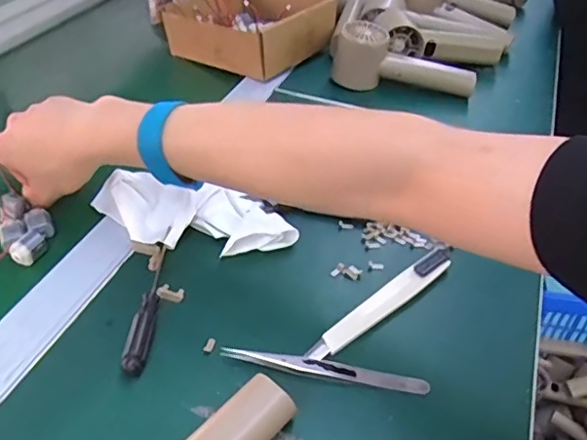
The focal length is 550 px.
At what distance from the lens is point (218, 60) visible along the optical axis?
2.116 ft

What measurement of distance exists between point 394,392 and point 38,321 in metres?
0.240

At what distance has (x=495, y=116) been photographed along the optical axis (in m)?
0.620

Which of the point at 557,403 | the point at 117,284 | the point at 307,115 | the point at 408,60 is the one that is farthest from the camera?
the point at 557,403

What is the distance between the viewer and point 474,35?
67.0 cm

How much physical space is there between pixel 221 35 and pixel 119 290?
0.348 meters

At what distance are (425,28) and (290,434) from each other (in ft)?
1.695

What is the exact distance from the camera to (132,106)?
0.390 meters

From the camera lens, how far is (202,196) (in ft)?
1.432

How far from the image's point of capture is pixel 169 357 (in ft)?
1.156

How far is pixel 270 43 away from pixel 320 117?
304 millimetres

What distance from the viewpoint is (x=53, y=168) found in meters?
0.404

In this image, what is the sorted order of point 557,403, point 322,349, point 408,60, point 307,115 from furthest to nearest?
point 557,403, point 408,60, point 322,349, point 307,115

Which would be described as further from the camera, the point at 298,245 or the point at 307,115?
the point at 298,245

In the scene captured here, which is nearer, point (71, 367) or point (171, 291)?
point (71, 367)

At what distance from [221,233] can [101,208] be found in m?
0.107

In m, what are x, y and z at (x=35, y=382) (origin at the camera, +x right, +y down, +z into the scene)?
(-0.158, 0.100, 0.332)

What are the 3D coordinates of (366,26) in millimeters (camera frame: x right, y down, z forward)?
(79, -210, 610)

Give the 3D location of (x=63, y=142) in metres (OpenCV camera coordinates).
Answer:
(-0.161, -0.054, 0.390)

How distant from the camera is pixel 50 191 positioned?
0.428 metres

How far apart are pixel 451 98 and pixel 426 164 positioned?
0.362m

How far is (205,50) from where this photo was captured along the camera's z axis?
64.9cm

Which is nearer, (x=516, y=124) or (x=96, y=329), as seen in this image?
(x=96, y=329)
